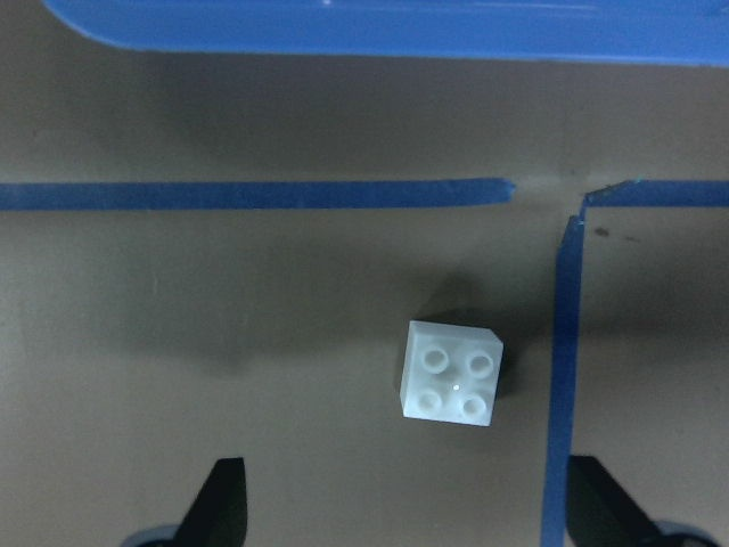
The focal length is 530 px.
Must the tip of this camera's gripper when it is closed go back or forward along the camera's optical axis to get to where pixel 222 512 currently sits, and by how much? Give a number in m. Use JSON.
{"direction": "back", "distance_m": 0.038}

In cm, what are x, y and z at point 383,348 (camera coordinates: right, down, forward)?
(0.5, 2.9, 20.0)

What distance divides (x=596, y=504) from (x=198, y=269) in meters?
0.146

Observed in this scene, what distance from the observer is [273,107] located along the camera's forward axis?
18.5 cm

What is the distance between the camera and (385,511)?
21.0 cm

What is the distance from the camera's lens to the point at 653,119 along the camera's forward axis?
0.622 feet

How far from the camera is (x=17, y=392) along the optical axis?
19.7 cm

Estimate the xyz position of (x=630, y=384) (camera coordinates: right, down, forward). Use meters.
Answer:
(0.102, 0.044, 0.205)

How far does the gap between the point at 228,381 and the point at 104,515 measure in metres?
0.074

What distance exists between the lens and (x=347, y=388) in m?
0.202

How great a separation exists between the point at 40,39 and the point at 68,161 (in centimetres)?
4.2

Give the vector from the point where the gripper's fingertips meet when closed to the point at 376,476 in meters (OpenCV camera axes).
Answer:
(-0.009, 0.022, 0.047)

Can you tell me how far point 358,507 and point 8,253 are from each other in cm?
16.2

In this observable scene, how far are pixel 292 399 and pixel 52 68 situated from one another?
0.145m

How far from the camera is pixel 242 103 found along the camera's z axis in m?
0.184

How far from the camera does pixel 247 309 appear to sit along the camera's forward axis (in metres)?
0.196

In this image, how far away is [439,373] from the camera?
18.2cm

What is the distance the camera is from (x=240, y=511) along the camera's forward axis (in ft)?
0.458

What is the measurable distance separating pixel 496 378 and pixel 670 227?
0.088 m

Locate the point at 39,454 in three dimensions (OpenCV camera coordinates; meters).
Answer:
(-0.126, 0.070, 0.201)

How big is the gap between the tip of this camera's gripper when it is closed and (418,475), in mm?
53

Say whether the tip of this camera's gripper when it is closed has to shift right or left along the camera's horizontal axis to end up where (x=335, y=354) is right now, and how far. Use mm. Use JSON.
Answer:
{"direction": "left", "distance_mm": 25}

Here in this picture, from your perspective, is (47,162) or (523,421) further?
(523,421)
